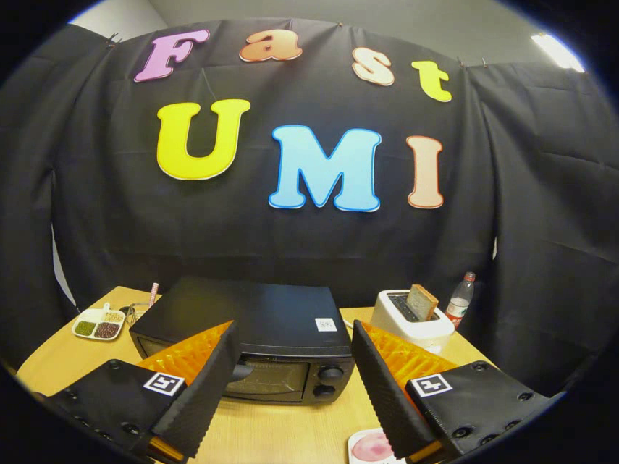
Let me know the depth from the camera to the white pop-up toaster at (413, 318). ~0.420 m.
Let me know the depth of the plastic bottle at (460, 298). ~0.536 m.
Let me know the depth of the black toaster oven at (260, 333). ~0.297 m.
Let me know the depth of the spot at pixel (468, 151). ~0.764 m.
